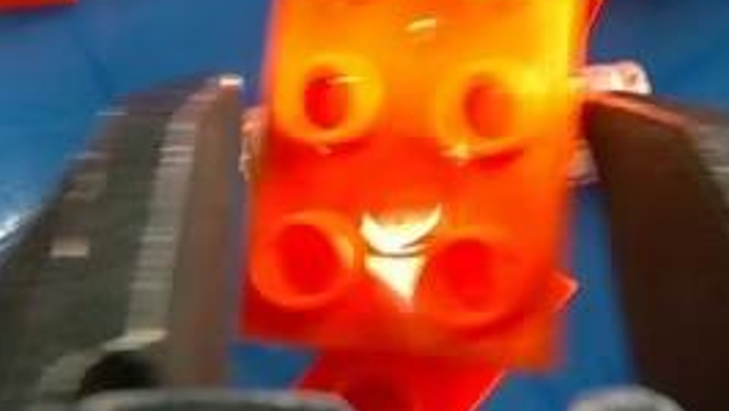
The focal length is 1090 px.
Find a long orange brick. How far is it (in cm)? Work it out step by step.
Pixel: (417, 53)
Opposite edges: (270, 37), (580, 73)
Size in the image = sqrt((580 - 270)^2 + (73 - 37)^2) = 312 px
True size ≈ 3.2 cm
Distance = focal length * true size / size in the image = 1090 * 3.2 / 312 = 11.2 cm
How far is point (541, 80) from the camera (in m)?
0.107
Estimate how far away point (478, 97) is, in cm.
10.8
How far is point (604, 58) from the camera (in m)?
0.134
